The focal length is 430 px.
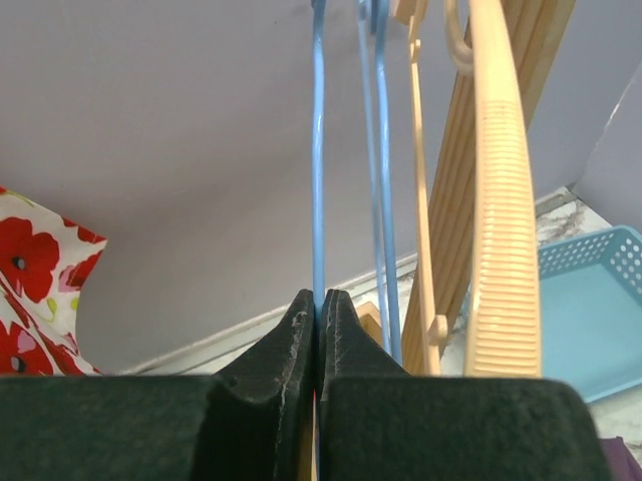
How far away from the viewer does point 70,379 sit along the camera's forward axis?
35mm

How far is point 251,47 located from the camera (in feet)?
1.170

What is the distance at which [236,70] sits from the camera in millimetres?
364

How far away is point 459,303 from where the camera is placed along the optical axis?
0.359 meters

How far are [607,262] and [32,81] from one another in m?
0.765

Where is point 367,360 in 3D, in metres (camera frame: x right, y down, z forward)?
(0.009, 0.024, 0.084)

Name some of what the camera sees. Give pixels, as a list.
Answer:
- blue hanger [319,150]
- ribbed peach plastic hanger [502,200]

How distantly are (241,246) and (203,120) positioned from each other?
6.90 inches

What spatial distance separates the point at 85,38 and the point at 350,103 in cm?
23.9

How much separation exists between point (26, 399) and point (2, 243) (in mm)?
361

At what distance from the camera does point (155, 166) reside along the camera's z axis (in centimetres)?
39.4

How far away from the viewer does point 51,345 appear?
29.8cm

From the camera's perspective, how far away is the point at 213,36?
0.338 metres

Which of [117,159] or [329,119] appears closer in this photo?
[117,159]

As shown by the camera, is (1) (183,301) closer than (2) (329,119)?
No

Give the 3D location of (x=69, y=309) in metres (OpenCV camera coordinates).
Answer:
(-0.210, 0.058, 0.373)

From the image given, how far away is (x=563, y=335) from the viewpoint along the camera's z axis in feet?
1.957

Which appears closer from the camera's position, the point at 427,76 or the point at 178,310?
the point at 427,76
